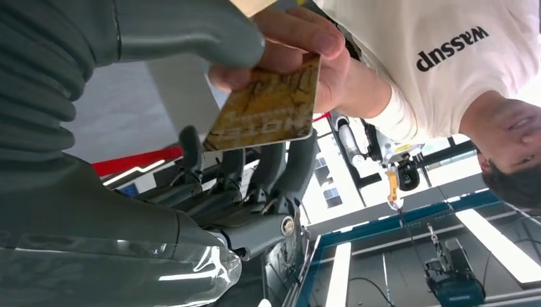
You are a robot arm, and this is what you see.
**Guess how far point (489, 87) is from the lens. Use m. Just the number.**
0.529

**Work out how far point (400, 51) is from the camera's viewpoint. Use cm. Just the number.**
53.6

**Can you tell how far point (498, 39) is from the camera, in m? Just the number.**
0.514

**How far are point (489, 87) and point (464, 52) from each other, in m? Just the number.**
0.087

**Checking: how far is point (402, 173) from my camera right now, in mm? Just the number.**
1397

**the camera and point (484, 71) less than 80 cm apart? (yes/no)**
yes

